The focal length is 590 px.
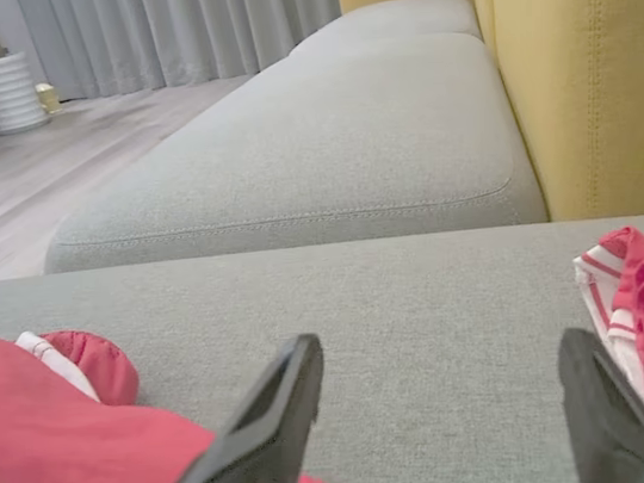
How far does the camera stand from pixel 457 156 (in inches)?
25.18

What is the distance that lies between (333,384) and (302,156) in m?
0.461

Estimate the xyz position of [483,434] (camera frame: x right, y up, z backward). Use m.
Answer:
(0.062, -0.075, -0.217)

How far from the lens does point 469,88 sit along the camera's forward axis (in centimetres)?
90.5

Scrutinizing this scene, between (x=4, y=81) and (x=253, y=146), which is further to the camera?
(x=4, y=81)

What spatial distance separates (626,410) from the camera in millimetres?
77

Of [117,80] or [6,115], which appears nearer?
[6,115]

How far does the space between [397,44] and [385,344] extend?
3.806 feet

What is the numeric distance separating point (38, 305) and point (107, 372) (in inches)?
7.57

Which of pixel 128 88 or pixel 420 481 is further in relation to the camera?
pixel 128 88

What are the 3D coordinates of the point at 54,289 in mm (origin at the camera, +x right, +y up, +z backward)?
(-194, -37, -473)

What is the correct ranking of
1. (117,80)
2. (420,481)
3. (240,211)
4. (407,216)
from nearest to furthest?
(420,481), (407,216), (240,211), (117,80)

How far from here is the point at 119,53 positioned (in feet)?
13.183

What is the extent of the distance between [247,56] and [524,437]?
153.90 inches

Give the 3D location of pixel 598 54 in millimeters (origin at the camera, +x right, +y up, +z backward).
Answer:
(221, 152, -458)

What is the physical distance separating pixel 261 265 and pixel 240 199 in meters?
0.240

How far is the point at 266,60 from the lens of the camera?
3864 mm

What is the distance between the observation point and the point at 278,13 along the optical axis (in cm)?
374.4

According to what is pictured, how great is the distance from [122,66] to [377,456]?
4184 millimetres

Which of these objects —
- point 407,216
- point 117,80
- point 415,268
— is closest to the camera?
point 415,268

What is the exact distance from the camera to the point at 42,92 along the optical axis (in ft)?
12.203

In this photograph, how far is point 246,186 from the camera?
0.671m

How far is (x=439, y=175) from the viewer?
60.8 cm
